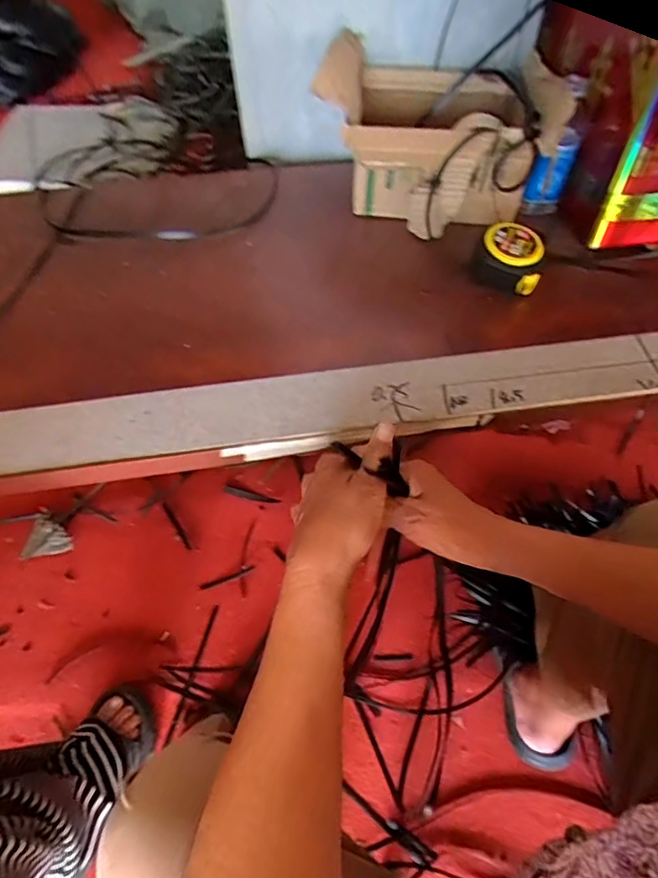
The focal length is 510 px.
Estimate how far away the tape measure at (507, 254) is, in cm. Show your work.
Edge pixels: (473, 253), (541, 276)
Physical size ≈ 8.5 cm
Apparent size = √((541 - 473)² + (276 - 253)²) = 72 px
Distance from the camera = focal length × physical size / apparent size = 510 × 8.5 / 72 = 60.2 cm
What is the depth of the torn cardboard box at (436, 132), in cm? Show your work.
Edge pixels: (312, 93), (574, 95)
Physical size ≈ 34.0 cm
Apparent size = √((574 - 312)² + (95 - 93)²) = 262 px
Distance from the camera = focal length × physical size / apparent size = 510 × 34.0 / 262 = 66.2 cm
